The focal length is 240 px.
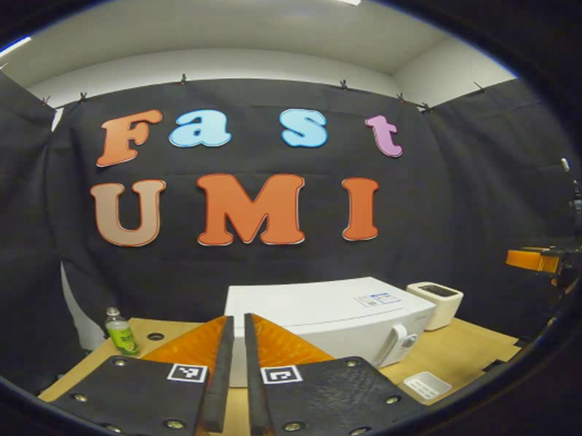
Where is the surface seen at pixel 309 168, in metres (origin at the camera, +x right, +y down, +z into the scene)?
(0.076, -0.212, 0.862)

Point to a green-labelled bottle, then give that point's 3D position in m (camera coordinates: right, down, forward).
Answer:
(121, 333), at (-0.425, 0.357, 0.422)

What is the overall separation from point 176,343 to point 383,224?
3.183 ft

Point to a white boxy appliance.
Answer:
(436, 302)

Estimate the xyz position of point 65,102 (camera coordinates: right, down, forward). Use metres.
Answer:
(-1.203, -0.796, 0.681)

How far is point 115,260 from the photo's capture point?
701 mm

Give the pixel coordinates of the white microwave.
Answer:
(328, 310)

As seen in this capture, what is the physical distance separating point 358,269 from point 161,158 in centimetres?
92.5

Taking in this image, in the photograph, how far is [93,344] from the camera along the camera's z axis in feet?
2.210

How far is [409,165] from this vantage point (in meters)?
0.993

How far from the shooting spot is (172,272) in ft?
2.477

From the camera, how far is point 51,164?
0.592 m

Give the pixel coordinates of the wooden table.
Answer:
[466,354]

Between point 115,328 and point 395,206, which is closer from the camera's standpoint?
point 115,328

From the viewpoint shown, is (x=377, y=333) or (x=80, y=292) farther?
(x=80, y=292)

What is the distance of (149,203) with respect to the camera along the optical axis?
0.727 meters

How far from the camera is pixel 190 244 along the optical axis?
2.506 feet

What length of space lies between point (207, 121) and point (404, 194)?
90.9 centimetres

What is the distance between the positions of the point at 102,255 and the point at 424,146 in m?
1.594

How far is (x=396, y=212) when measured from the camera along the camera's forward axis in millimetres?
970
